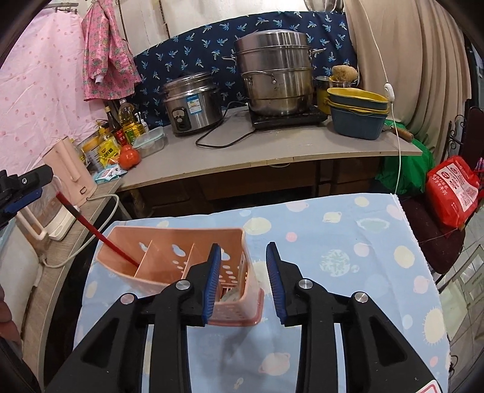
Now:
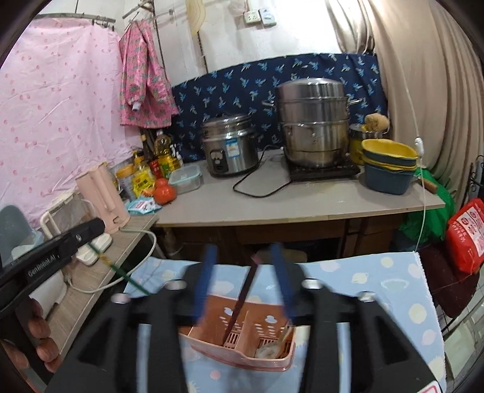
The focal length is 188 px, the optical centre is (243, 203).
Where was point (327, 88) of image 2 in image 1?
[287, 36]
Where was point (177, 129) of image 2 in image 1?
[141, 98]
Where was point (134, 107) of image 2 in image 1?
[96, 81]
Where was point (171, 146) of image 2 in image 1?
[136, 114]
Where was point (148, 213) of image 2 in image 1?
[113, 178]
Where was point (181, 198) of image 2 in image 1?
[146, 160]
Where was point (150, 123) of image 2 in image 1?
[114, 94]
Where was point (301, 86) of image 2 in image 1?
[260, 36]
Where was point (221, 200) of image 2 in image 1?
[184, 155]
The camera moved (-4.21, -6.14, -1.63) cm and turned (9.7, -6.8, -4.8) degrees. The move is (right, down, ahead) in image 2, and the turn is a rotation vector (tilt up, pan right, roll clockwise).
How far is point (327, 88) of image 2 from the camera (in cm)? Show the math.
Match in image 1: (287, 36)
Lens distortion: too large to triangulate
Estimated depth ~ 47.8 cm
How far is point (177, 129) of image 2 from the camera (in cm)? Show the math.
Match in image 1: (141, 98)
Lens distortion: too large to triangulate
Estimated depth ~ 105.2 cm
